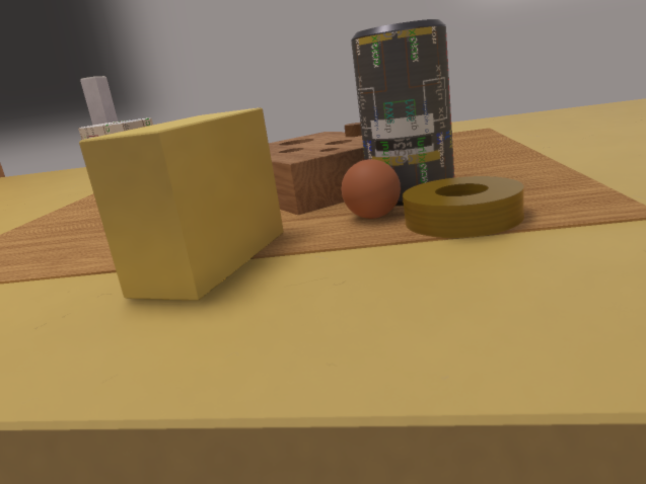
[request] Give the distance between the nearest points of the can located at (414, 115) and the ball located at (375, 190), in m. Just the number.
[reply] 0.004
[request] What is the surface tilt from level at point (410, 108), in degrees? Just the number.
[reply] 90
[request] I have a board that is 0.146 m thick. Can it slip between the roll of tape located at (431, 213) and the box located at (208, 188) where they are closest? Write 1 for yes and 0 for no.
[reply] 0
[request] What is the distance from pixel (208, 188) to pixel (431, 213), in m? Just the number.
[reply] 0.124
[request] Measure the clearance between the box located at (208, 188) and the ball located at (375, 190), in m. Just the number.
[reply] 0.043
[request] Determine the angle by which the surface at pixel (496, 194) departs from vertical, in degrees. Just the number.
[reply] 89
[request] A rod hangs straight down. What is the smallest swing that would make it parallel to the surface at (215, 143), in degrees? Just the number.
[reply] 0
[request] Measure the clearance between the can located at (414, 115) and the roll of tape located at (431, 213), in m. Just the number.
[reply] 0.011
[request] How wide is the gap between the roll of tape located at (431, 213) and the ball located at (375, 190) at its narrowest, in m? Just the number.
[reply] 0.006
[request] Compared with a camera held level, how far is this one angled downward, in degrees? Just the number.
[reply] 18
